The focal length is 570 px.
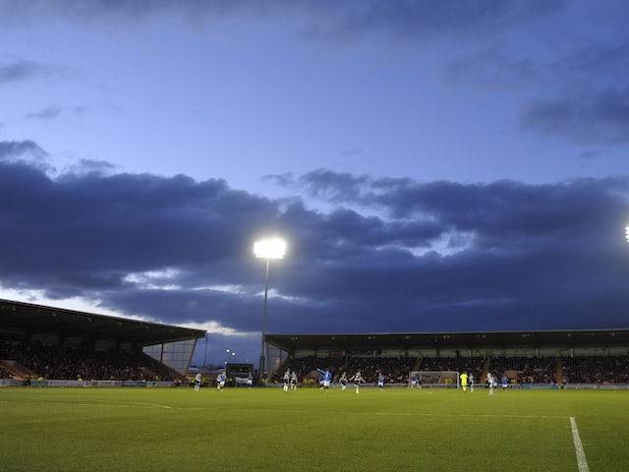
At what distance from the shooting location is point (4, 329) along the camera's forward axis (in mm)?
65812

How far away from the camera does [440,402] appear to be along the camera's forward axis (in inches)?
1083

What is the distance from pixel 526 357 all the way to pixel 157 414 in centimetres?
7117

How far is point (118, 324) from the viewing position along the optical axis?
68938 millimetres

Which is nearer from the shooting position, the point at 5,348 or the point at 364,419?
the point at 364,419

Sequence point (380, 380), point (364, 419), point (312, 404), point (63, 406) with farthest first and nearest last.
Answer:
point (380, 380)
point (312, 404)
point (63, 406)
point (364, 419)

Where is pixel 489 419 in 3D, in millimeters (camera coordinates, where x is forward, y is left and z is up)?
(16719, -5184, -5416)

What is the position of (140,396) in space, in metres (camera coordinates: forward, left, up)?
(31.69, 9.77, -9.00)

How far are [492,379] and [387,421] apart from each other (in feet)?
96.2

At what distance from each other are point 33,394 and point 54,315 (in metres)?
29.9

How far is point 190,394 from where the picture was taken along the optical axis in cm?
3759

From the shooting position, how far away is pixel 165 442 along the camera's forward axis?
10180 mm

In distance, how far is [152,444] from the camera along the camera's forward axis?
988 centimetres

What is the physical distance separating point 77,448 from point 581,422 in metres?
13.4

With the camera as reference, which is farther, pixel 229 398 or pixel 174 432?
pixel 229 398

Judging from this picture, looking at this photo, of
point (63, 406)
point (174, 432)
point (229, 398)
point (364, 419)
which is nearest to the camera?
point (174, 432)

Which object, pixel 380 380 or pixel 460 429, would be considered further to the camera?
pixel 380 380

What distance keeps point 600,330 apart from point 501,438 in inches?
2621

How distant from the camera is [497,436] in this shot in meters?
12.0

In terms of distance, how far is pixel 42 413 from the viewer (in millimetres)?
17203

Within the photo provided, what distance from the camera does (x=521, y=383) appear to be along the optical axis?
216 feet

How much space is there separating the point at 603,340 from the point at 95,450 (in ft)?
259

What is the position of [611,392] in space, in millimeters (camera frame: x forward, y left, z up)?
(49406, -25960, -13688)
